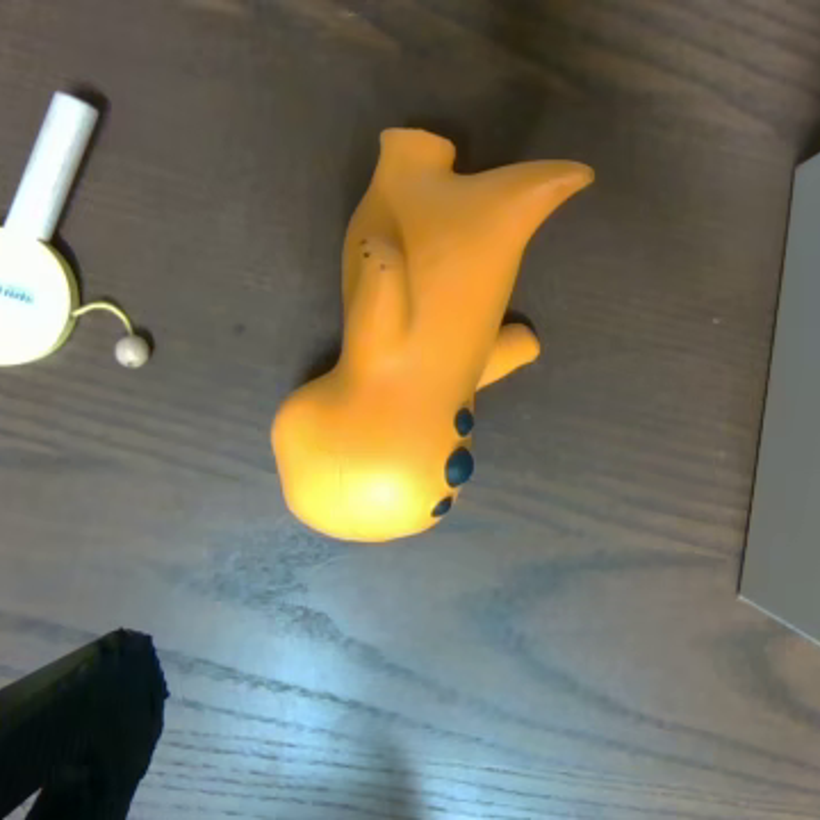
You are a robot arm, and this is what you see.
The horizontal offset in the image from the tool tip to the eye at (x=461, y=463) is 1.2 cm to the left.
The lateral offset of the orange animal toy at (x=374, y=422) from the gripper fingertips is 3.9 cm to the left.
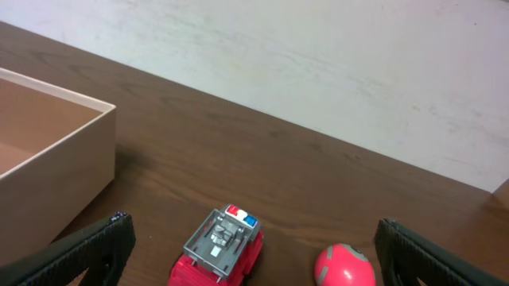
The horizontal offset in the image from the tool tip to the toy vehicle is 2.6 cm to the left.
